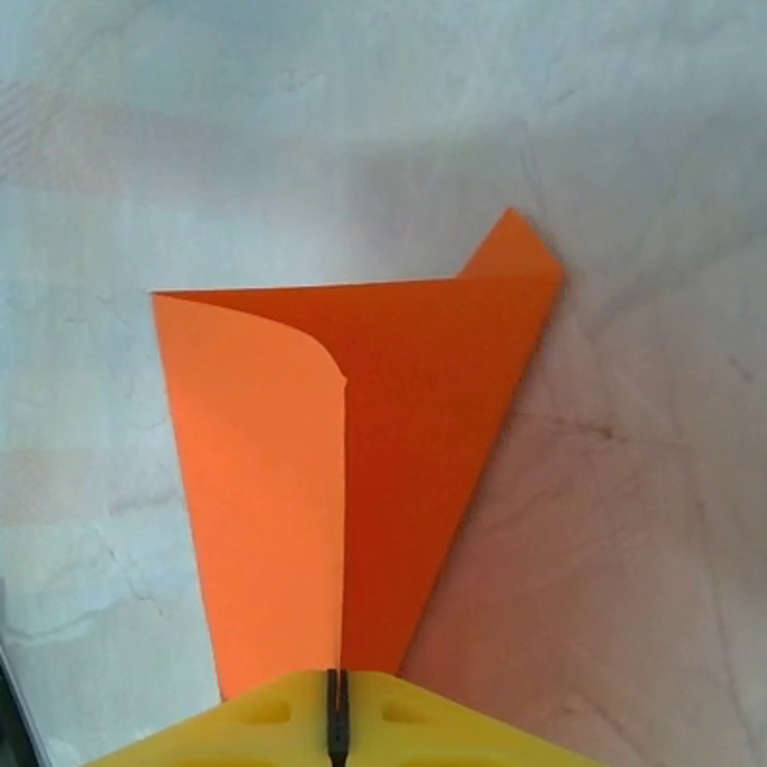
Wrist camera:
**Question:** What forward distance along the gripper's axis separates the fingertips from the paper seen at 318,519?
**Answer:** 54 mm.

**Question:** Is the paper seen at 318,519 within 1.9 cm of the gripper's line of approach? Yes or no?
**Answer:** Yes.

